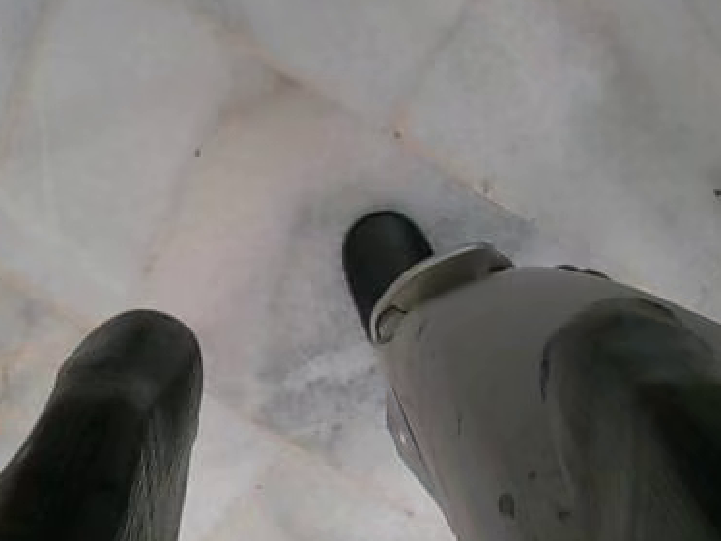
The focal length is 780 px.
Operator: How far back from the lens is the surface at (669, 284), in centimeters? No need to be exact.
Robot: I'd say 61 centimeters.
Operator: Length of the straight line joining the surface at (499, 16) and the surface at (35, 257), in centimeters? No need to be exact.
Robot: Somewhere around 39 centimeters.
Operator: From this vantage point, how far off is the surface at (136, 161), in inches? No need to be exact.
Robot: Looks like 23 inches.
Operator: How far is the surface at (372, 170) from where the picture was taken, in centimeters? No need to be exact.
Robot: About 59 centimeters from the camera.
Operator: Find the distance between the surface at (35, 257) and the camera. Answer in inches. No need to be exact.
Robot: That's 23 inches.
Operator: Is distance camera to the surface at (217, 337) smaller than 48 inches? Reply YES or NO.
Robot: YES
